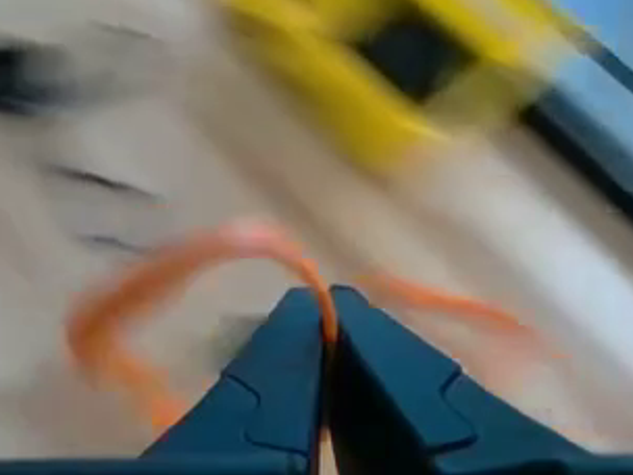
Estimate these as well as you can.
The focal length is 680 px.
What distance separates the spot at <617, 5> from the spot at <452, 346>?
A. 1901 mm
B. 590 mm
C. 1059 mm
A
What distance separates the spot at <188, 469> from the spot at <373, 444>?
A. 31 mm
B. 45 mm
B
What distance separates the spot at <581, 71> from the spot at <182, 380>?
A. 1770 mm
B. 824 mm
A
Has the spot at <188, 469> got more than 80 mm of space between it and the camera?
A. No
B. Yes
A
Ranking the spot at <452, 346> and the spot at <617, 5> by distance from the camera, which comes out farther?
A. the spot at <452, 346>
B. the spot at <617, 5>
B
How far back from the lens is the spot at <581, 71>?
A. 3312 mm
B. 966 mm
C. 522 mm
D. 1789 mm
D
From the camera, how far is the spot at <438, 296>?
A. 31 mm
B. 299 mm
C. 140 mm
D. 66 mm
B
